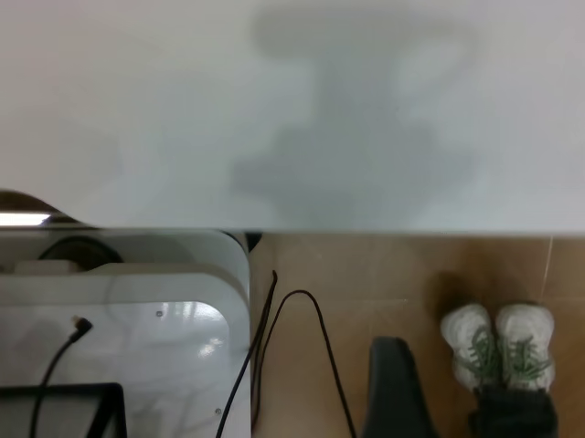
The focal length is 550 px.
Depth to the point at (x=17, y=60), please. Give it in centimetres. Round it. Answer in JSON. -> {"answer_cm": 33}
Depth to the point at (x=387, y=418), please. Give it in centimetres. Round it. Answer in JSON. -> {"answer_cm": 9}
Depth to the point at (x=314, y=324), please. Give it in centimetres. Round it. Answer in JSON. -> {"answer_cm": 101}
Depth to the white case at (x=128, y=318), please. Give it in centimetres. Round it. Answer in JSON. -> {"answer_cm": 51}
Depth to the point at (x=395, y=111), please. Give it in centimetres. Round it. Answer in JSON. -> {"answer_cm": 36}
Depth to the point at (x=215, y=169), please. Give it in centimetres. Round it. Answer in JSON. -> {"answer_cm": 36}
